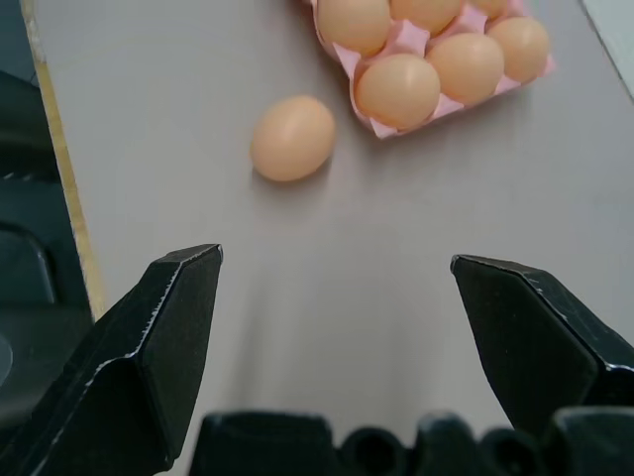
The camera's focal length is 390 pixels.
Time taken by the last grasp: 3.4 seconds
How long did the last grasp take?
3.4 seconds
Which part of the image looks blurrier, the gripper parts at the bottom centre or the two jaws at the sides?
The parts at the bottom centre
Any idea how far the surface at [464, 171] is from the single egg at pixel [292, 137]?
about 0.110m
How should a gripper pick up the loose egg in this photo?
Close on it slowly and gently so the shell doesn't crack.
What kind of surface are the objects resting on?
A plain, light grey tabletop
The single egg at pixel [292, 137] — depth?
about 0.191m
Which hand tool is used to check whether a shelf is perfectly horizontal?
A spirit level
